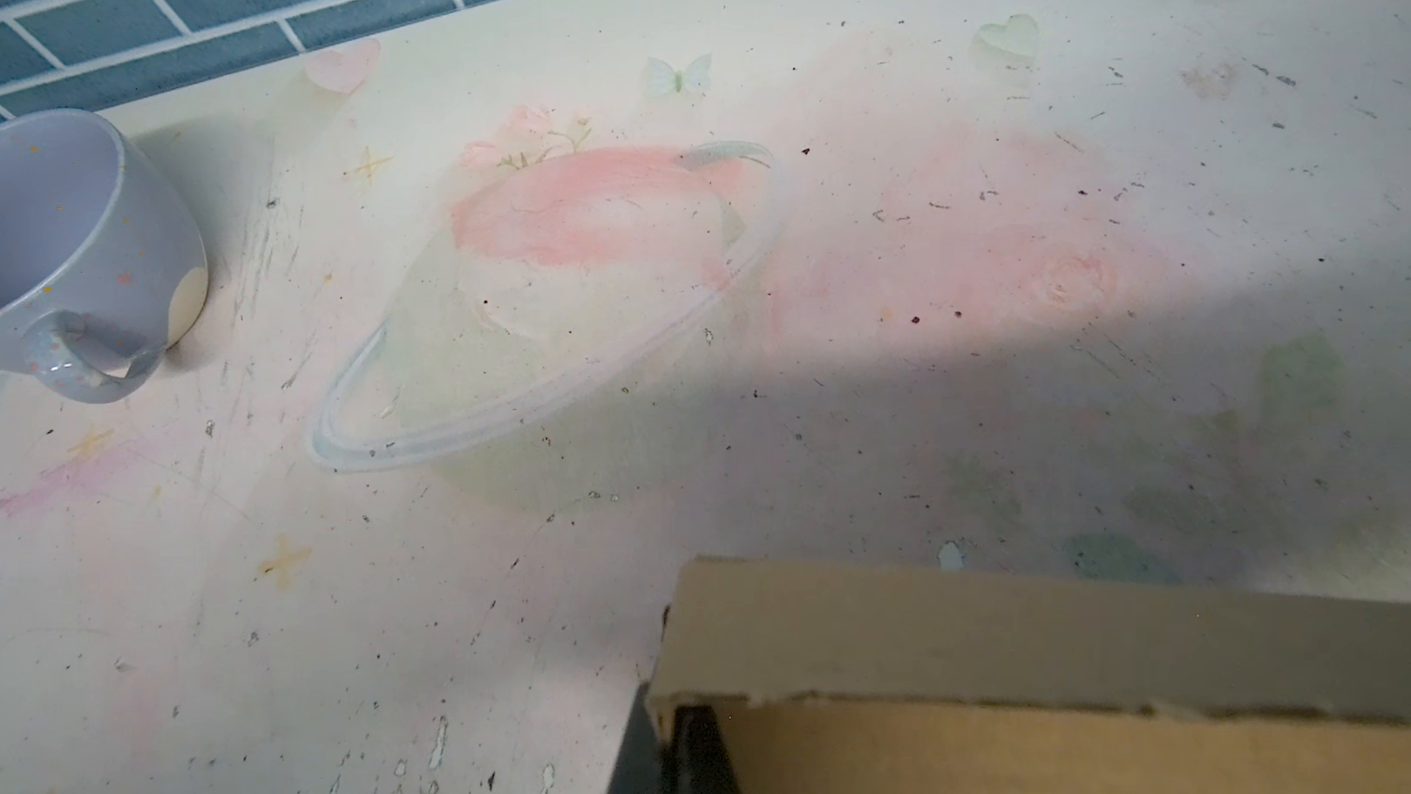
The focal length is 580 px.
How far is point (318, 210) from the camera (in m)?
0.35
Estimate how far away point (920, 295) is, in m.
0.29
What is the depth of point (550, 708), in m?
0.23
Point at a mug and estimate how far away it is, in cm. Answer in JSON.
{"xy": [36, 258], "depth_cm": 31.8}
